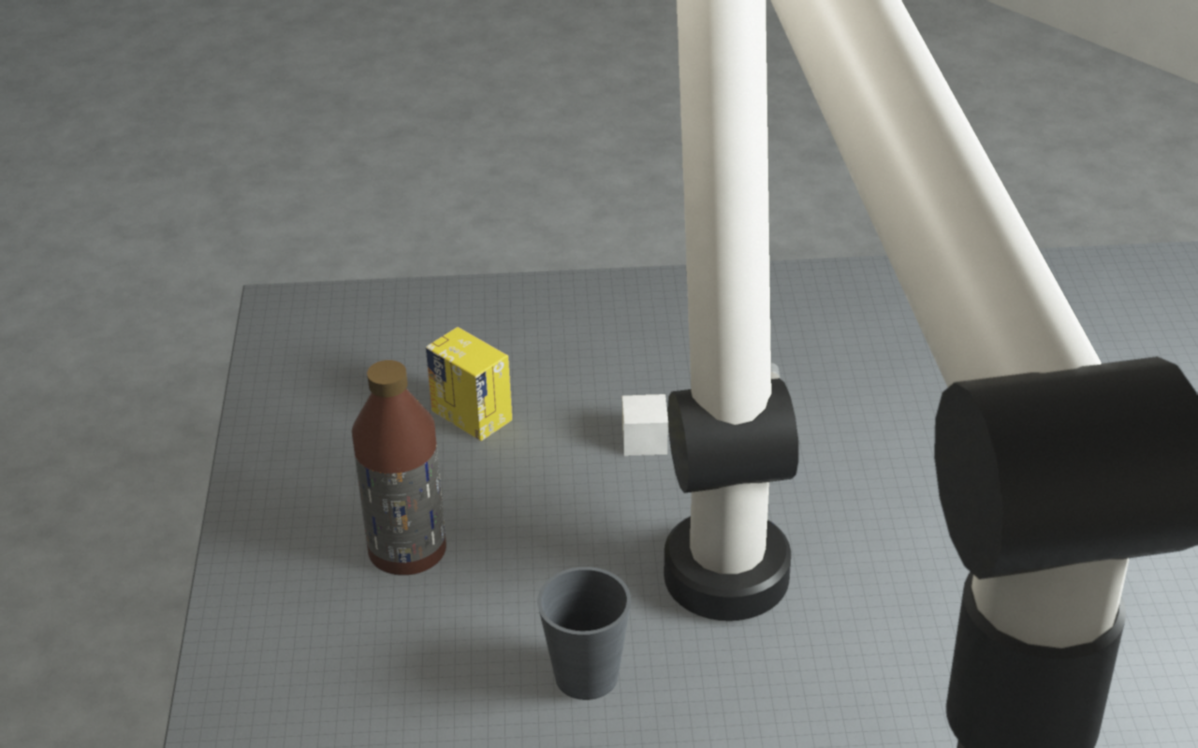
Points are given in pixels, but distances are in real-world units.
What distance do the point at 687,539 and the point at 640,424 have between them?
0.148 meters

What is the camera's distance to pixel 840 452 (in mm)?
1577

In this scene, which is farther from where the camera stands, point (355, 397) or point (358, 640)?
point (355, 397)

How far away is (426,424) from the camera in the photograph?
4.594ft

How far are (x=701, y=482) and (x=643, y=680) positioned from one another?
16.3 centimetres

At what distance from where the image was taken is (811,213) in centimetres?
311.0

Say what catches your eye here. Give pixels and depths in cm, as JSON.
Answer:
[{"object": "bottle", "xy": [398, 475], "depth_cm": 139.9}, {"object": "box", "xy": [469, 383], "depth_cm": 156.3}]

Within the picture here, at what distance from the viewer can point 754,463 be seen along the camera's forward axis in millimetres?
1331

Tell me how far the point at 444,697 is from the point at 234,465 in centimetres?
33.9

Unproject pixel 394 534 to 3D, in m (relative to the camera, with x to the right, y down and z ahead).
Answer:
(-0.164, 0.129, 1.437)

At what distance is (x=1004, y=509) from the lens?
66.4 centimetres

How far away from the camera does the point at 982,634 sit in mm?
737

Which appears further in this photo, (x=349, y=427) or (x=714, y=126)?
(x=349, y=427)

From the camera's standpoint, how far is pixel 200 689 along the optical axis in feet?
4.506

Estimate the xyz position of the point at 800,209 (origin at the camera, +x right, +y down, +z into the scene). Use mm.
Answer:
(351, -286, 3119)

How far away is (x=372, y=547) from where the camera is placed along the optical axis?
1.461 meters

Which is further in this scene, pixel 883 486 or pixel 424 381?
pixel 424 381

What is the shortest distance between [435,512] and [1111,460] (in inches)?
33.28
